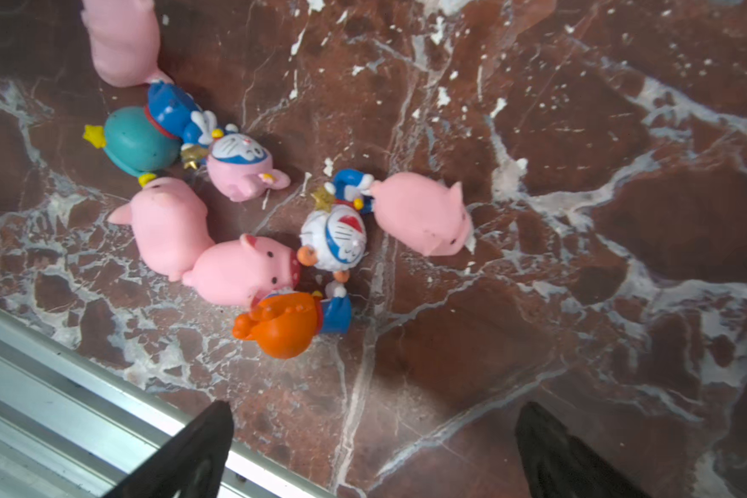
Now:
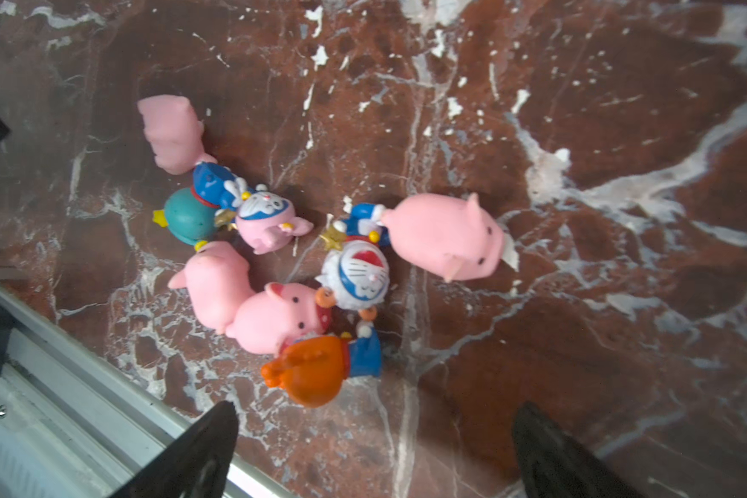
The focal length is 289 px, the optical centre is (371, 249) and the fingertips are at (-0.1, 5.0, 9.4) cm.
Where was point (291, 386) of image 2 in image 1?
[263, 339]
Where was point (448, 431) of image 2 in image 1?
[397, 382]
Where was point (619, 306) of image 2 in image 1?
[540, 290]
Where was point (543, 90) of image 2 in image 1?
[517, 104]
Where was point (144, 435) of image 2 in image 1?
[45, 388]
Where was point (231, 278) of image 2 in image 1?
[191, 221]
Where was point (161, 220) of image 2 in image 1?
[96, 139]
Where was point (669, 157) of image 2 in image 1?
[592, 183]
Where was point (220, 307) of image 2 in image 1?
[178, 252]
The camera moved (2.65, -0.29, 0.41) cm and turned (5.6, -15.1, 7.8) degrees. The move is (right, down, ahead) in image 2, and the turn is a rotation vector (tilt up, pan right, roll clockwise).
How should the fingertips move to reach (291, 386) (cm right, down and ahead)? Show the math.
Match in image 1: (263, 339)
Lens distortion: small
Corrected for the turn = (263, 339) rotated by (-5.6, 15.1, -7.8) degrees = (356, 374)
Disparity in x = 356 - 291 = 65 px
Pixels from centre = 356 - 371 = -15 px
Depth = (focal length * move right - pixels from centre * move ahead) / disparity = (289 * 2.65 - (-15) * 0.41) / 65 = (765.85 - (-6.15)) / 65 = 772 / 65 = 11.9 cm
Right of the camera ≈ -3.3 cm
Down from the camera ≈ 5.3 cm
From the fingertips = (right, down, depth) - fingertips = (-3.3, 5.3, 11.9) - (-0.1, 5.0, 9.4) = (-3.2, 0.3, 2.5) cm
If I closed now, would that point be between the fingertips? no
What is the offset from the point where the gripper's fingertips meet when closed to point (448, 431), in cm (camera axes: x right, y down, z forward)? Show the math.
Match in image 1: (397, 382)
Lens distortion: small
Corrected for the turn = (397, 382) rotated by (-5.6, 15.1, -7.8) degrees = (504, 418)
Disparity in x = 504 - 448 = 56 px
Pixels from centre = 504 - 371 = 133 px
Depth = (focal length * move right - pixels from centre * move ahead) / disparity = (289 * 2.65 - 133 * 0.41) / 56 = (765.85 - 54.53) / 56 = 711.32 / 56 = 12.7 cm
Right of the camera ≈ 3.4 cm
Down from the camera ≈ 7.5 cm
From the fingertips = (right, down, depth) - fingertips = (3.4, 7.5, 12.7) - (-0.1, 5.0, 9.4) = (3.5, 2.5, 3.3) cm
If I closed now, would that point be between the fingertips? no
